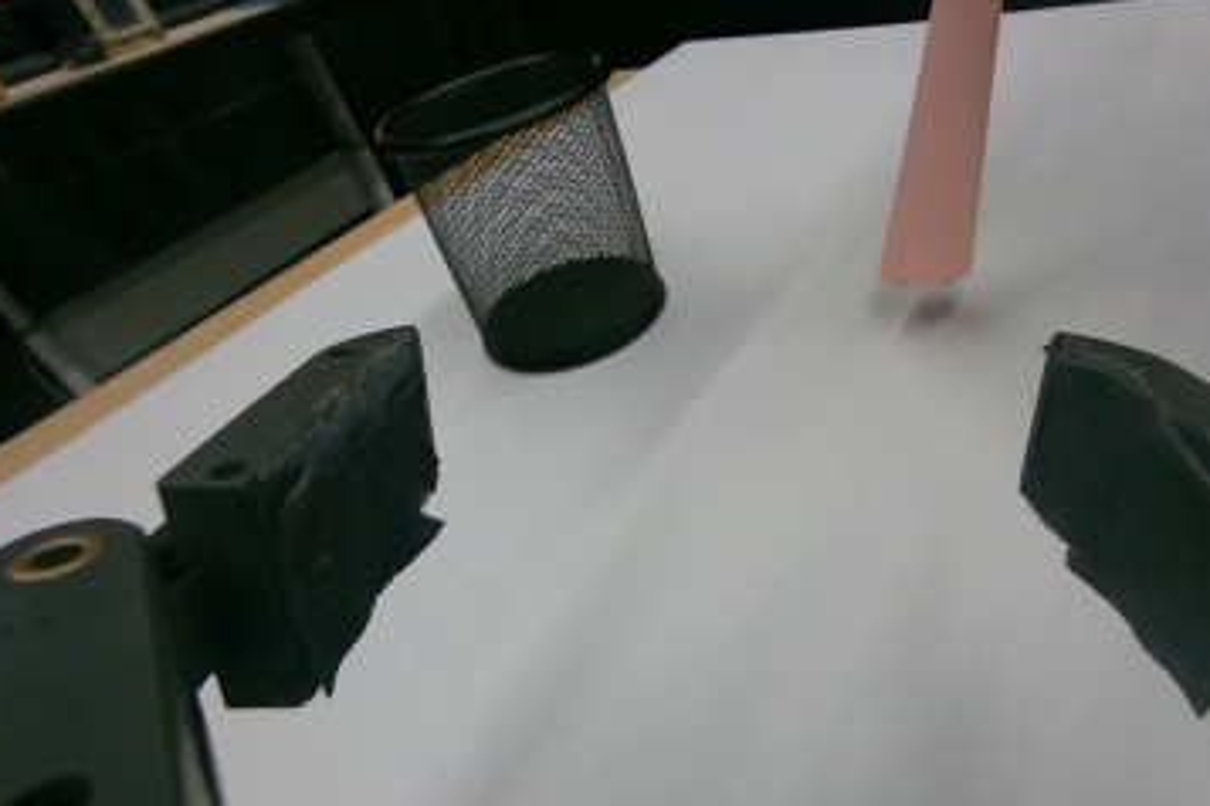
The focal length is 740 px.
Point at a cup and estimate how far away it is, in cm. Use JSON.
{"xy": [506, 143], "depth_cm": 24.4}
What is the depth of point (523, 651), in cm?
19.5
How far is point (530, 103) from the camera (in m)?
0.291
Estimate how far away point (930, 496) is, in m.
0.204
